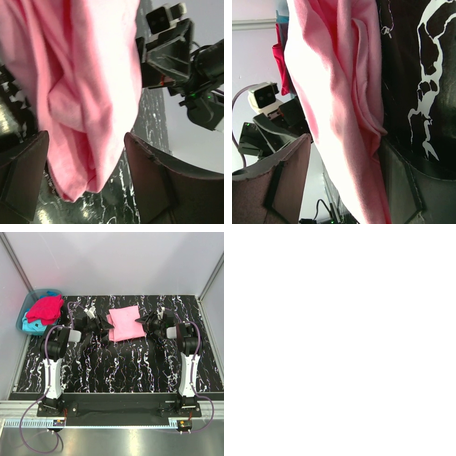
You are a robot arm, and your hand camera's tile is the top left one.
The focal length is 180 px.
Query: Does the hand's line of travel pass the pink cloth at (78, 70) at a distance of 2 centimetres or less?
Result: No
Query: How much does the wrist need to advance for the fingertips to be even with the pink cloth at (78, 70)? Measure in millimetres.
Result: ~34 millimetres
